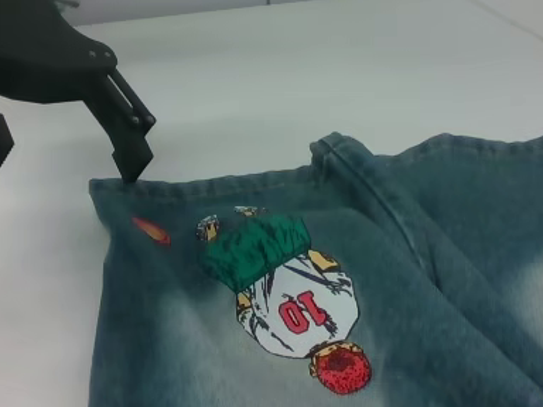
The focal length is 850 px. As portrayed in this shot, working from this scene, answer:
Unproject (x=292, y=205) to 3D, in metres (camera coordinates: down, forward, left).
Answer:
(0.001, 0.510, -0.012)

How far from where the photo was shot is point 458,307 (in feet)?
1.339

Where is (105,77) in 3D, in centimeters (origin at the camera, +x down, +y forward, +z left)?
(-6.2, 41.7, 8.2)

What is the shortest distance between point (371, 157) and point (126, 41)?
0.353 metres

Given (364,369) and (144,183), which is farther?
(144,183)

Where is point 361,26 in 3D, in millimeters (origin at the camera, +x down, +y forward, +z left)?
(-167, 802, -85)

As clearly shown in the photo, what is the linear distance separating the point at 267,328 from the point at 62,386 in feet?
0.322

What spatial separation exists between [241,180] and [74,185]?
10.9 cm

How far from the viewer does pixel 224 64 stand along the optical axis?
2.373ft

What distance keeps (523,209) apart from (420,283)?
0.120m

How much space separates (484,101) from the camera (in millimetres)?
652

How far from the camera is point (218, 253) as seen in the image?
462 millimetres

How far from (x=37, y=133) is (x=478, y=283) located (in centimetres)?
34.3

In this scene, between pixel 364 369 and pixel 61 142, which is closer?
pixel 364 369

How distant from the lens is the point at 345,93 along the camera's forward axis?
2.188 ft

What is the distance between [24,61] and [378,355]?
0.211m

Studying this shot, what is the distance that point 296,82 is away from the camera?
68.8cm

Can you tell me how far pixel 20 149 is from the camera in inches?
23.38

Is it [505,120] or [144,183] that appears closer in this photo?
[144,183]

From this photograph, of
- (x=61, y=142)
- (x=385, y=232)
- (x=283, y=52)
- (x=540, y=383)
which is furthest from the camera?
(x=283, y=52)

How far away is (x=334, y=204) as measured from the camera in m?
0.504

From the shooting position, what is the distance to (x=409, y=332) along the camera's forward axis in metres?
0.392

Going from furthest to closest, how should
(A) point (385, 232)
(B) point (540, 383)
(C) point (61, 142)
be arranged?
(C) point (61, 142)
(A) point (385, 232)
(B) point (540, 383)
